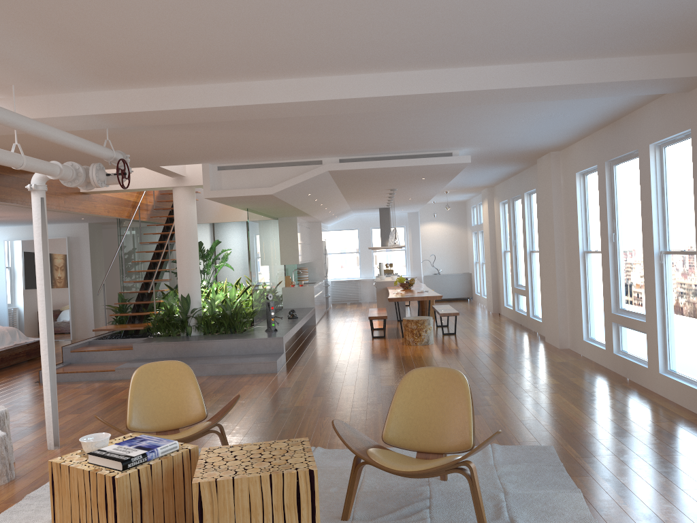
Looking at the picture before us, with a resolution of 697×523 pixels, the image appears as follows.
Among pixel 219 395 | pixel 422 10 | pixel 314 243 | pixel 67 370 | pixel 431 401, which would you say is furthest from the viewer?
pixel 314 243

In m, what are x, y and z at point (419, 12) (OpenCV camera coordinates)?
(0.40, -1.39, 3.37)

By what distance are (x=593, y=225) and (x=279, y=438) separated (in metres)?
4.79

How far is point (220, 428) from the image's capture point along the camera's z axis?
4091 mm

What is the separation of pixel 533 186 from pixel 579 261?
236 centimetres

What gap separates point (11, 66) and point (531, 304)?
338 inches

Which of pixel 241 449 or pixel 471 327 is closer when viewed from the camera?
pixel 241 449

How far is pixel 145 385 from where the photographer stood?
4.37m

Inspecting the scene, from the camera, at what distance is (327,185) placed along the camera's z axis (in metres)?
8.95

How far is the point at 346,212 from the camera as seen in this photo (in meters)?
15.2

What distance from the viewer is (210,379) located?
293 inches

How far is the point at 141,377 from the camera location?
173 inches

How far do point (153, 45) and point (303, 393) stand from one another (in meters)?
3.94

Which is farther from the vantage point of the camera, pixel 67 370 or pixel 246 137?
pixel 67 370

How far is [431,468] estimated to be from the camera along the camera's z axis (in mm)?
3046

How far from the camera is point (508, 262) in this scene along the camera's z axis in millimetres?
12221

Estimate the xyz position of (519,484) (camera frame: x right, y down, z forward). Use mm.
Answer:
(1048, 1370, 3709)

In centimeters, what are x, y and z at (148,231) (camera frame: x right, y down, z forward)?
(-394, -60, 1189)

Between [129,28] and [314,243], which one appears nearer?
[129,28]

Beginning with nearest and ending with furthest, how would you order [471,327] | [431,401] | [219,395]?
[431,401], [219,395], [471,327]

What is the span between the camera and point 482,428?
4901mm

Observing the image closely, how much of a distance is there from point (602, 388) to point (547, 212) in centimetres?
323

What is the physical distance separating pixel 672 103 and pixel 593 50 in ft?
4.58
